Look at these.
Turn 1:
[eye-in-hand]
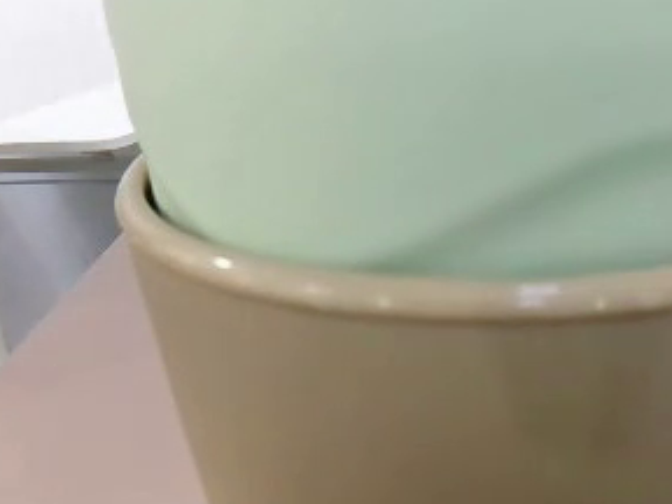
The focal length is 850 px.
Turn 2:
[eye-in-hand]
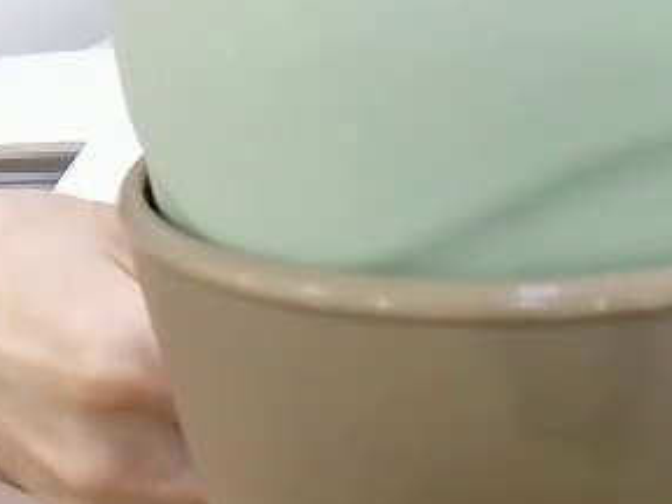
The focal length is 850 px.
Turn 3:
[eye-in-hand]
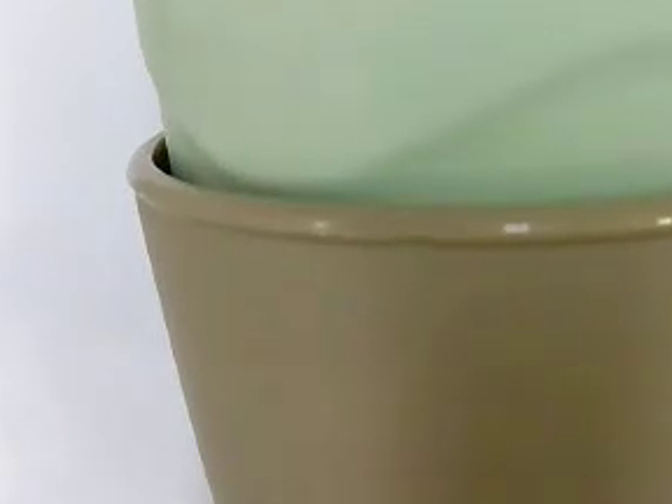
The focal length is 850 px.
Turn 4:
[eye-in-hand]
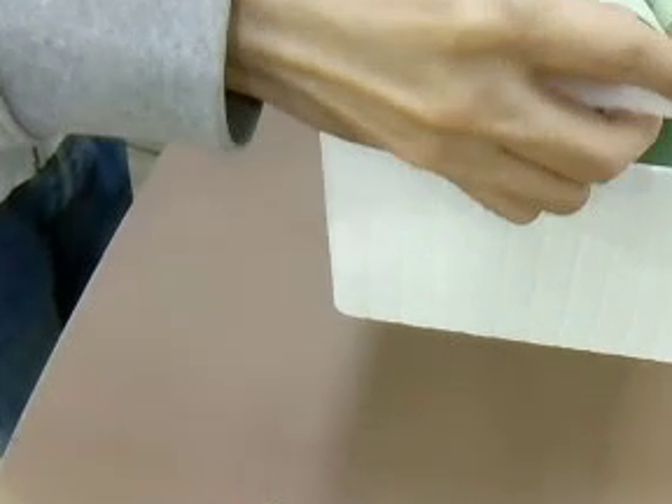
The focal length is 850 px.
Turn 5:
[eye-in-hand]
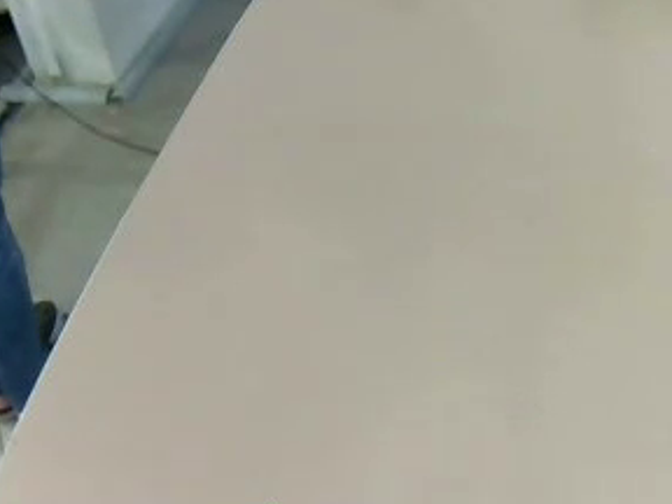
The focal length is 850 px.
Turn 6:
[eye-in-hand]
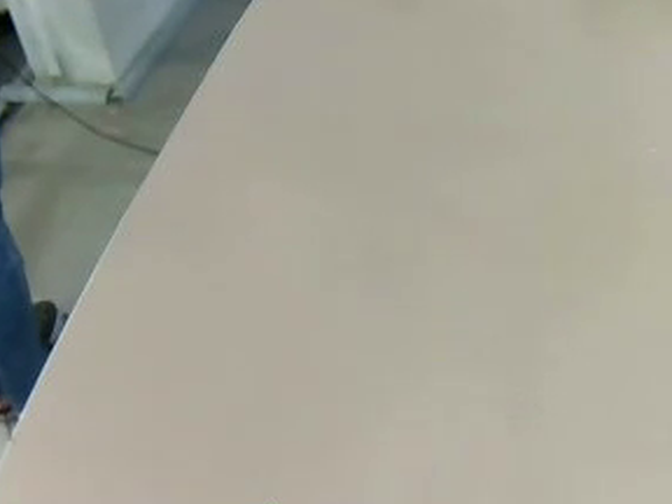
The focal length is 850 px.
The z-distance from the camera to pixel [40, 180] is 213.3 centimetres.
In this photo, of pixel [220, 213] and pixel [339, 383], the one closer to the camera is pixel [339, 383].
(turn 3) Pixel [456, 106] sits 6.1 centimetres from the camera.
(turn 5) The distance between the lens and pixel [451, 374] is 50.3 centimetres.
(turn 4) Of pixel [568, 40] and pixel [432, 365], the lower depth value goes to pixel [568, 40].
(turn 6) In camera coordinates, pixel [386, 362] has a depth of 51.3 centimetres.
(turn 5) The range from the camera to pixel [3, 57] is 258.5 centimetres.
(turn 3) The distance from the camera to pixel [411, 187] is 6.4 centimetres.
